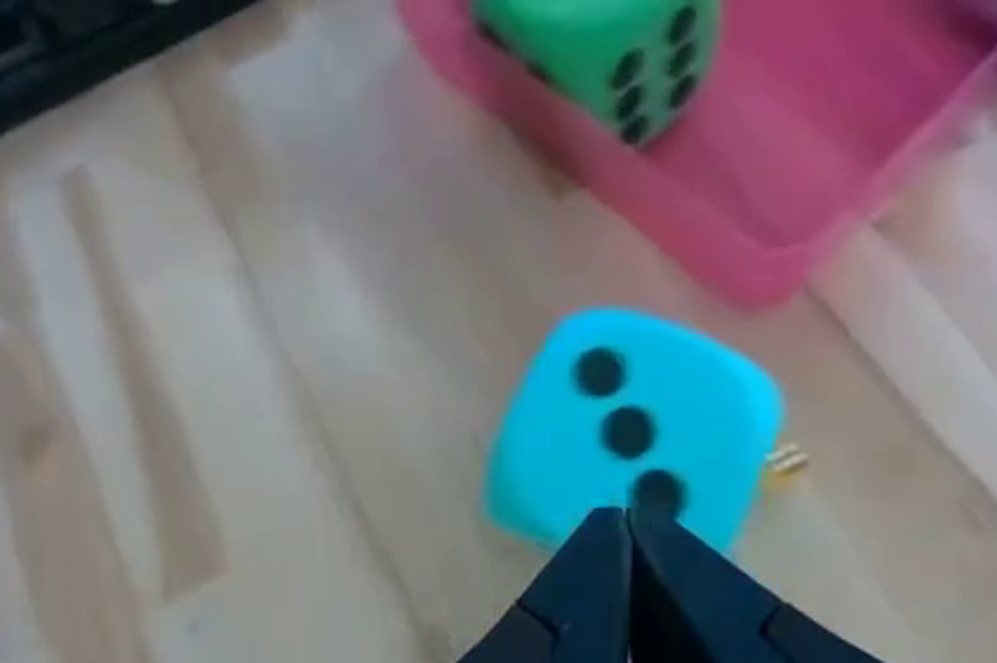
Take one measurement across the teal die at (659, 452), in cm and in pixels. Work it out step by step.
True span: about 8.0 cm
Endpoints: (513, 400), (759, 488)
Span in pixels = sqrt((759 - 513)^2 + (488 - 400)^2) = 261 px
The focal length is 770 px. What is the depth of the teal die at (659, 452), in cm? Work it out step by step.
Depth = focal length * true span / span in pixels = 770 * 8.0 / 261 = 23.6 cm
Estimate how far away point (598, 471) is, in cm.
23.2
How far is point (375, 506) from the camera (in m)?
0.321
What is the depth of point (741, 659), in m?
0.063
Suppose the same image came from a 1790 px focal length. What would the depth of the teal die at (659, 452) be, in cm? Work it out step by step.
Depth = focal length * true span / span in pixels = 1790 * 8.0 / 261 = 54.9 cm
